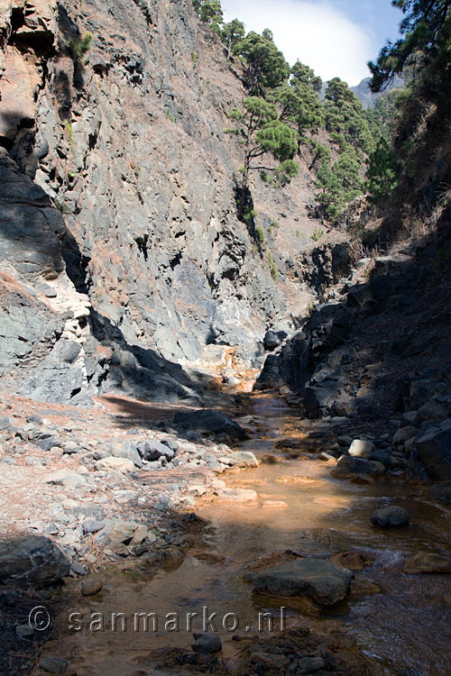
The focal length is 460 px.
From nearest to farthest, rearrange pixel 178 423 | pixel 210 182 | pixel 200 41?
pixel 178 423 < pixel 210 182 < pixel 200 41

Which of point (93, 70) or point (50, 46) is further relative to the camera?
point (93, 70)

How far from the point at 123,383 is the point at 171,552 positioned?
980 cm

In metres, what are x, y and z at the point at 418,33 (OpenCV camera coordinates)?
(5.06, -7.99, 12.08)

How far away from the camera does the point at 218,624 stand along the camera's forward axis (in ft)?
9.64

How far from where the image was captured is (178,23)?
3928 cm

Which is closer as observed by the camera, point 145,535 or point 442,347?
point 145,535

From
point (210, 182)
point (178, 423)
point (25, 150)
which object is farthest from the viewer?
point (210, 182)

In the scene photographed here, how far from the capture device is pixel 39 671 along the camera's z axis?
7.56 ft

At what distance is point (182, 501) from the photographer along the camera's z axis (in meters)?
5.28

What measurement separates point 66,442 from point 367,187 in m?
23.9

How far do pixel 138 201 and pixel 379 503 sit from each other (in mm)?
21908

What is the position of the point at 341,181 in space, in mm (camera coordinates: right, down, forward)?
(12482, -16853, 49531)

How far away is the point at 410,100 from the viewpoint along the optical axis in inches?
805

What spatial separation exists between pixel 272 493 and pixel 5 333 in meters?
5.98

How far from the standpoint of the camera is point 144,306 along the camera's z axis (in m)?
21.1

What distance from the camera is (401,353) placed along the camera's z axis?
11.6 meters

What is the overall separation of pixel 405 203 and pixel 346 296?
551 centimetres

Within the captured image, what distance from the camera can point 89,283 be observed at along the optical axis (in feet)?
55.7

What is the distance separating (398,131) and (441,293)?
1425cm

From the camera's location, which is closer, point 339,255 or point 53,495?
point 53,495

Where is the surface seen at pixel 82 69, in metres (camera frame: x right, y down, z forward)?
(-6.25, -11.73, 20.11)

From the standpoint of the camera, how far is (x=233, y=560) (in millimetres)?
3936
